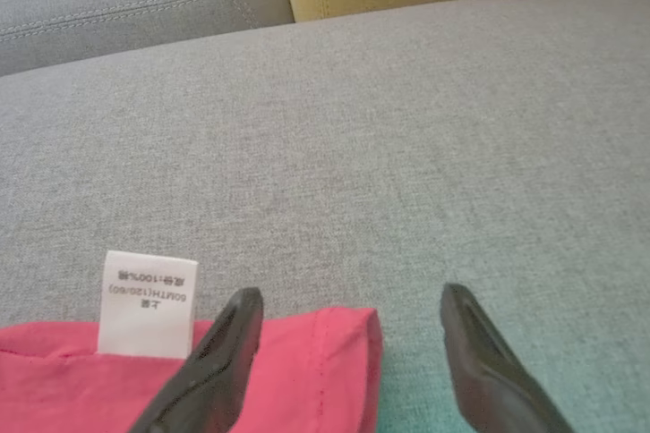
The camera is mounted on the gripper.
Locate a label and estimate the distance from the camera (inches).
=> <146, 304>, 4.9 inches
